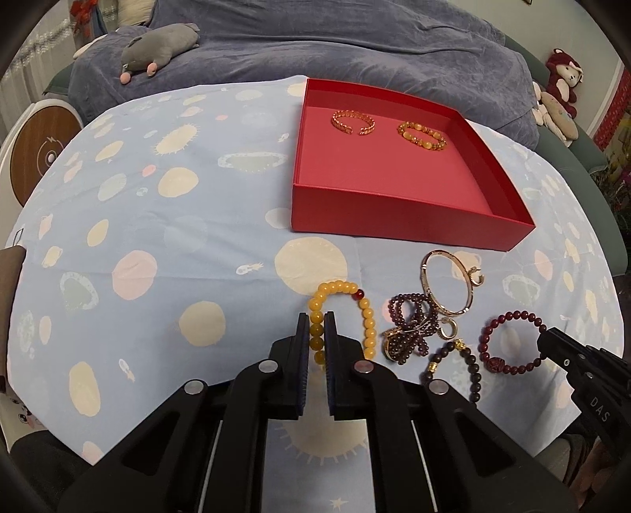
Depth comparison of the spot at (x=291, y=325) and the spot at (x=462, y=137): the farther is the spot at (x=462, y=137).
The straight-line distance between the spot at (x=236, y=172) and the spot at (x=277, y=318) is 16 cm.
The distance between the camera and the spot at (x=345, y=399) comes out to 7 cm.
